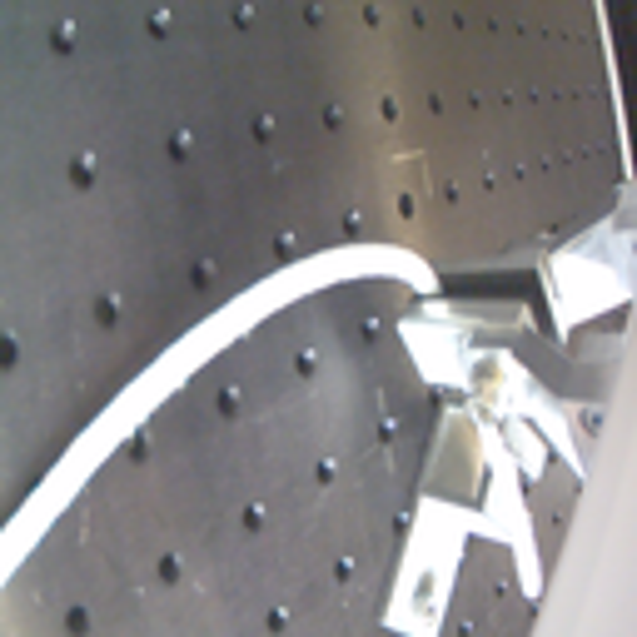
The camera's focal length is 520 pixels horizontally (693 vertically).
- Looking at this photo, what's the depth of the point at (206, 291), in cm?
= 12.6
- Which one is deeper in the image, the point at (390, 241) or the point at (266, 355)?
= point at (390, 241)
- Next, the distance between the point at (390, 241) and the point at (57, 330). [cm]
= 10.1
- quick q: the point at (335, 505) under 30 centimeters from the cam?
= Yes.
- Has the point at (47, 350) got more than 20 centimeters of space between it and the camera?
= No.
- What's the range from the camera to the point at (57, 330), in cm?
= 10.5
- Tell me how far into the scene the point at (544, 510) sits, measured from the camera. [cm]
= 21.9
